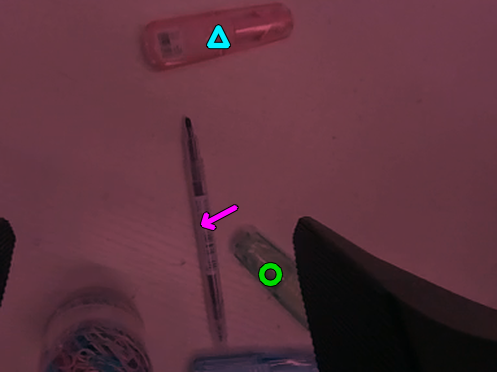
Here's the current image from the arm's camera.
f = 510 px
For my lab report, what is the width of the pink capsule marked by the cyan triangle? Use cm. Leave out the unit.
2.4
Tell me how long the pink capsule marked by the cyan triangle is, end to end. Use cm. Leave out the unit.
8.6
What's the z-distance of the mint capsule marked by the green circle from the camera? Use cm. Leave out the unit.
30.1
